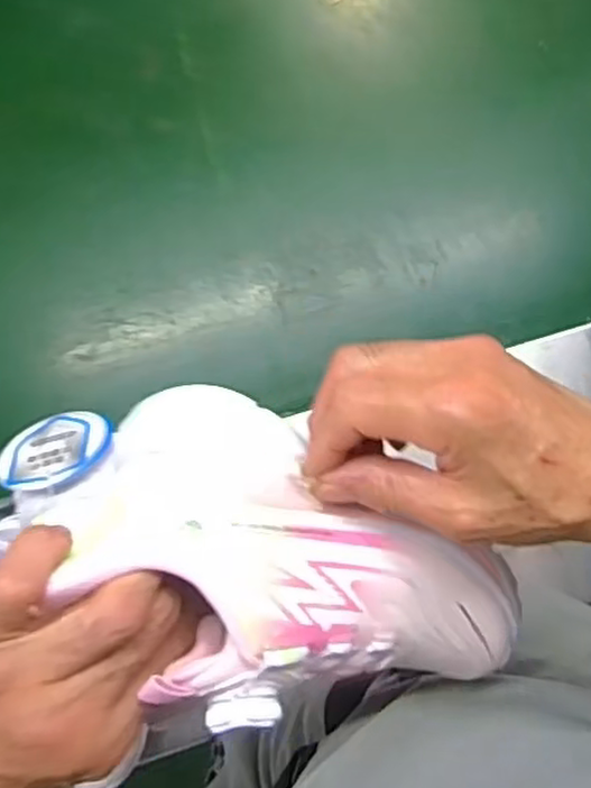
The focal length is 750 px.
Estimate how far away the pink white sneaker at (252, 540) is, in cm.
32.3
